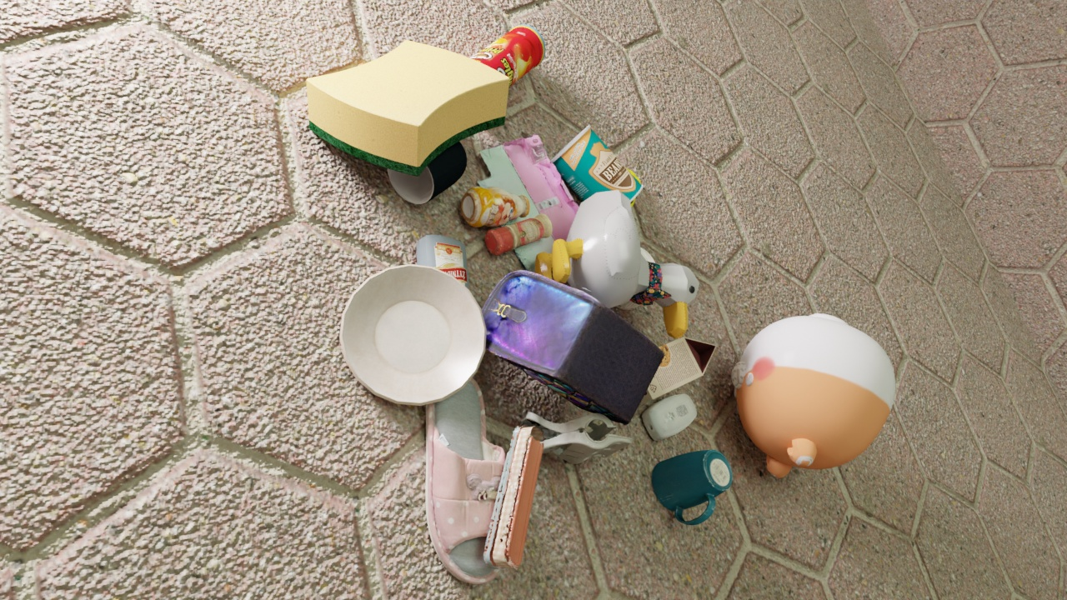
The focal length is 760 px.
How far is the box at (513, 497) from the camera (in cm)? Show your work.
Edges: (528, 425), (500, 567)
Physical size ≈ 18.1 cm
Apparent size = √((528 - 500)² + (567 - 425)²) = 145 px
Depth = focal length × physical size / apparent size = 760 × 18.1 / 145 = 94.9 cm
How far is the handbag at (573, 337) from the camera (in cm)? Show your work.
Edges: (489, 294), (646, 392)
Physical size ≈ 25.8 cm
Apparent size = √((646 - 489)² + (392 - 294)²) = 185 px
Depth = focal length × physical size / apparent size = 760 × 25.8 / 185 = 106.0 cm
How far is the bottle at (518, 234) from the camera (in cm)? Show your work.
Edges: (485, 245), (551, 223)
Physical size ≈ 11.0 cm
Apparent size = √((551 - 485)² + (245 - 223)²) = 70 px
Depth = focal length × physical size / apparent size = 760 × 11.0 / 70 = 119.4 cm
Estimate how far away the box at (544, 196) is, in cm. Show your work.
Edges: (492, 147), (549, 251)
Physical size ≈ 19.8 cm
Apparent size = √((549 - 492)² + (251 - 147)²) = 119 px
Depth = focal length × physical size / apparent size = 760 × 19.8 / 119 = 126.5 cm
